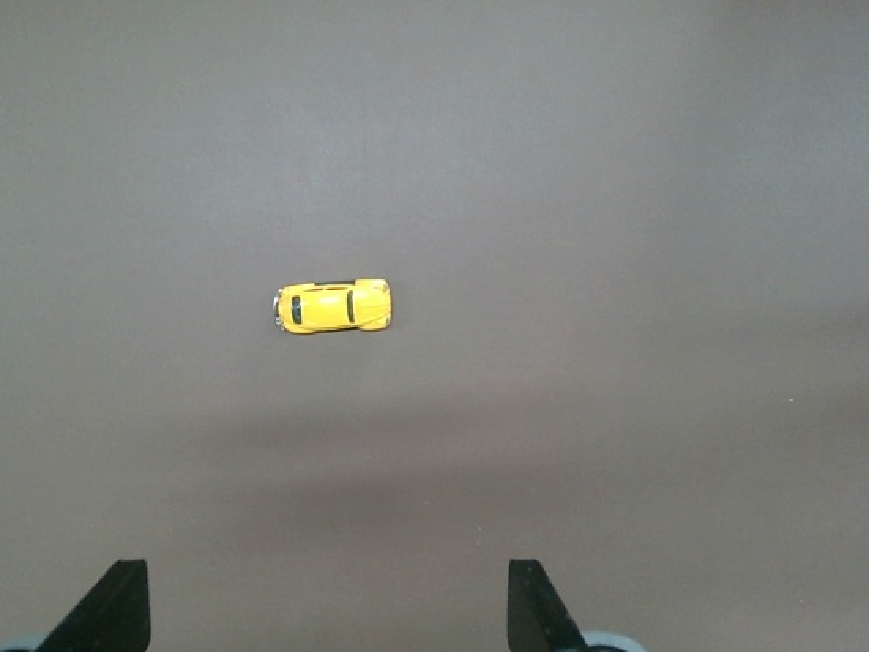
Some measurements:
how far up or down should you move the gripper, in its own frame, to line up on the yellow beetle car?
Up 6.1 cm
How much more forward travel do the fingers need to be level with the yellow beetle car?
41.0 cm
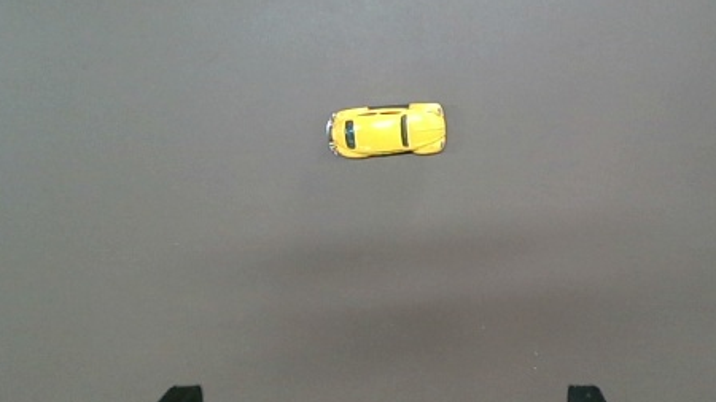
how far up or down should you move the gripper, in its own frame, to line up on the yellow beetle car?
Up 6.1 cm
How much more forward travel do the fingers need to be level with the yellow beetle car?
41.0 cm
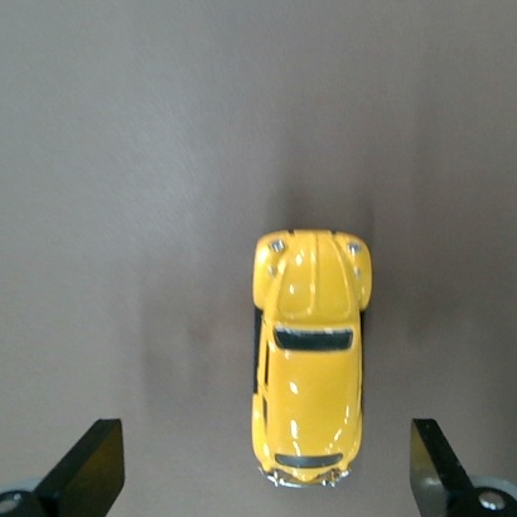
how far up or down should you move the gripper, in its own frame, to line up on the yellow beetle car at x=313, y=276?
Up 5.0 cm
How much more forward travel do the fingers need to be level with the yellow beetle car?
1.3 cm
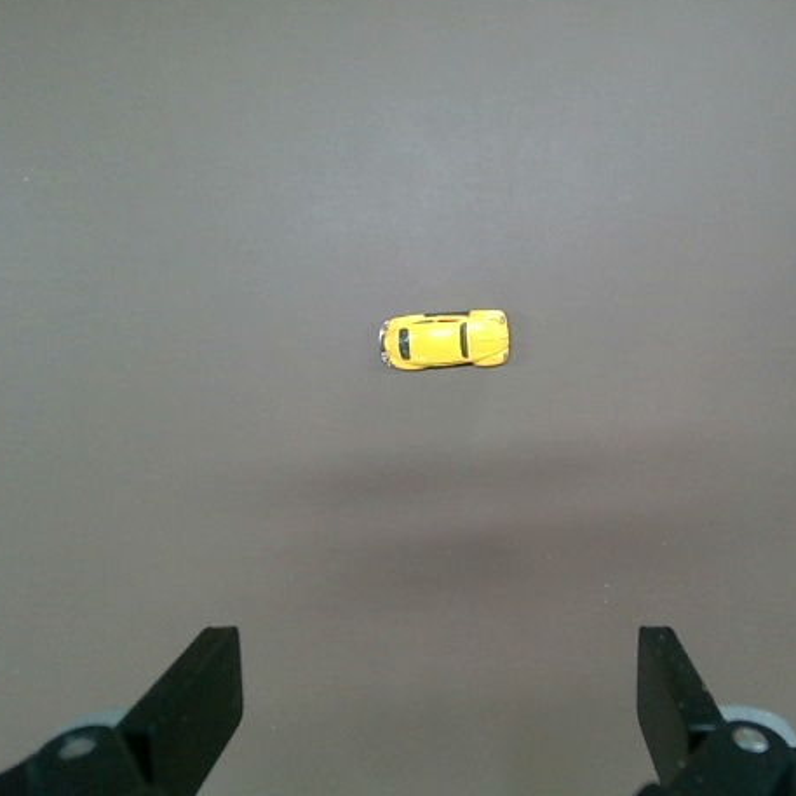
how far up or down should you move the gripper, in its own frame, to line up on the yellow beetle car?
Up 6.6 cm
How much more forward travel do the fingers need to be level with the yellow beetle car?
40.5 cm
